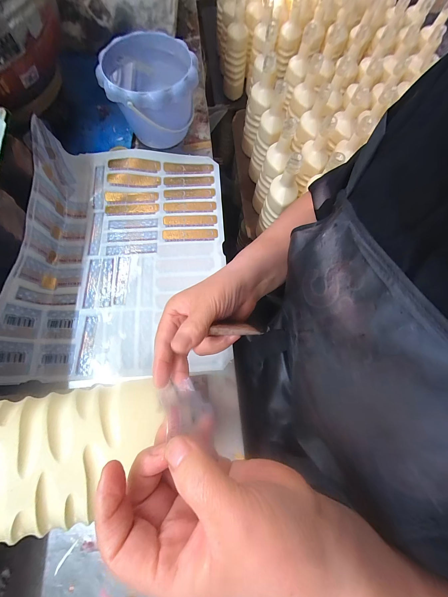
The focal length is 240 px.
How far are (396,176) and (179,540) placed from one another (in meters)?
0.28

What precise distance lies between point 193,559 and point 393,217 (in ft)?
0.83

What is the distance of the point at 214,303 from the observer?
0.722 ft

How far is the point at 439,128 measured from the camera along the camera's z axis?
0.17 meters

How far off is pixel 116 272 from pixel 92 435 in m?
0.25

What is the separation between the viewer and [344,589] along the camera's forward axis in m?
0.13

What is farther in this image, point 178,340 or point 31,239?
point 31,239

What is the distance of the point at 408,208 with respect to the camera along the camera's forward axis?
17.5 cm

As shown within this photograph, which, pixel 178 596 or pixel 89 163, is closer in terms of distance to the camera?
pixel 178 596

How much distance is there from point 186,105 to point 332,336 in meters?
0.41

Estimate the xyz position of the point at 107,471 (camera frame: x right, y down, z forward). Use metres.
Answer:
(-0.065, 0.096, 0.134)

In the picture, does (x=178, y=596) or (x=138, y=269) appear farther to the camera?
(x=138, y=269)

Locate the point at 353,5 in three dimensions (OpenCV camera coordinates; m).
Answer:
(0.426, -0.958, 0.788)

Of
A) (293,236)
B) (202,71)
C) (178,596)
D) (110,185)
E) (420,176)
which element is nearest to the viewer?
(178,596)

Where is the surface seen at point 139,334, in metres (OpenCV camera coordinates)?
(-0.123, 0.052, 0.352)

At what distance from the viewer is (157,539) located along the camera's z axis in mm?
133

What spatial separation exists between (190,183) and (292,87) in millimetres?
537

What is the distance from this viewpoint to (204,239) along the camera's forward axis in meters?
0.41

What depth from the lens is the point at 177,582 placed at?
0.393 ft

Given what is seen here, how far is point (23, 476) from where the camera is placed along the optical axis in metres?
0.17

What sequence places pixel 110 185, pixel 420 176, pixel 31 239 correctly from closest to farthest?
pixel 420 176 → pixel 31 239 → pixel 110 185

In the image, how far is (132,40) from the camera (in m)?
0.38

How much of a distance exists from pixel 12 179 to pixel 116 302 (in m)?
0.20
